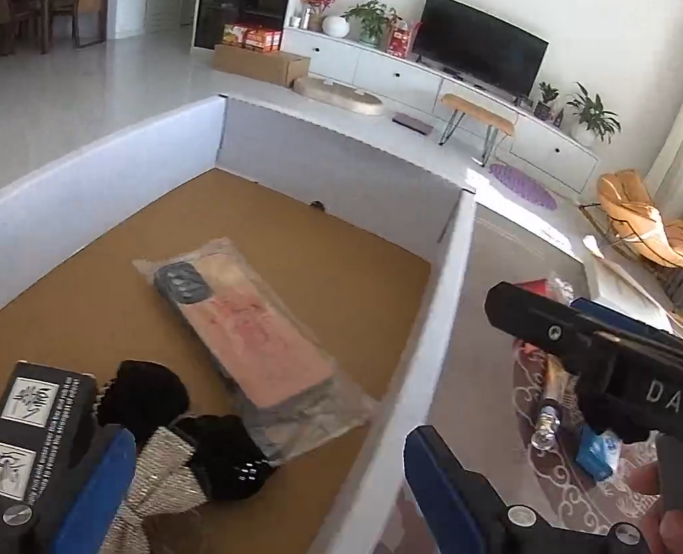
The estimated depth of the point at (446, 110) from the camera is 104in.
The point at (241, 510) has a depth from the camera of 8in.
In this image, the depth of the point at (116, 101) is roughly 80in.
